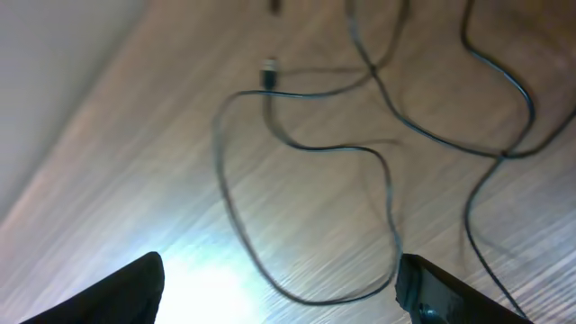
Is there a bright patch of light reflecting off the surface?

Yes, there is.

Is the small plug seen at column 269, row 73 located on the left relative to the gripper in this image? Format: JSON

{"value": true}

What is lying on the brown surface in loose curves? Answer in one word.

Cable

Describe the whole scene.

A dark, thin cable lies in loops and curves across a smooth brownish surface, with a small connector at one end. Two dark gripper tips show at the bottom edge, one on the left and one toward the right. The lower left of the surface is washed out by bright light, and the picture is a bit blurry.

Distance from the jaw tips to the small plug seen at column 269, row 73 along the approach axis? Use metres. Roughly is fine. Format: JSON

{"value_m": 0.27}

